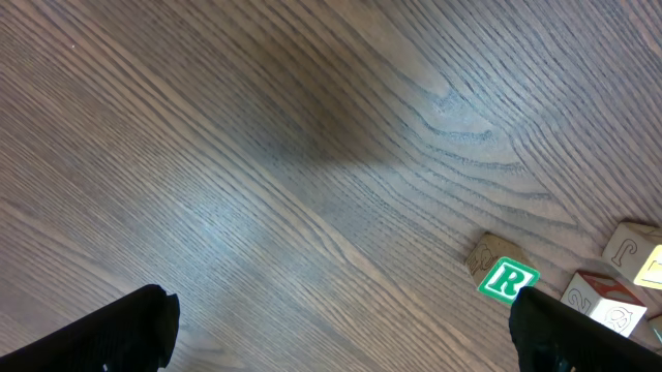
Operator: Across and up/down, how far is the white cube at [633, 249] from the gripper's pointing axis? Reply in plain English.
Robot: Aligning the claw with the white cube at [633, 249] in the gripper's frame takes 19.3 centimeters right and 5.7 centimeters down.
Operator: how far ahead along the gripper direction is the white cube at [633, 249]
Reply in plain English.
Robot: Ignoring sideways offset, the white cube at [633, 249] is ahead of the fingertips along the gripper's pointing direction by 10.3 centimeters.
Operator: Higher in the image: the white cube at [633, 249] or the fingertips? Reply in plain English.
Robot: In the image, the white cube at [633, 249] appears higher than the fingertips.
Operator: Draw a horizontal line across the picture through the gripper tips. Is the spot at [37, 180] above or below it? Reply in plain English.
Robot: The spot at [37, 180] appears above the gripper tips in the picture.
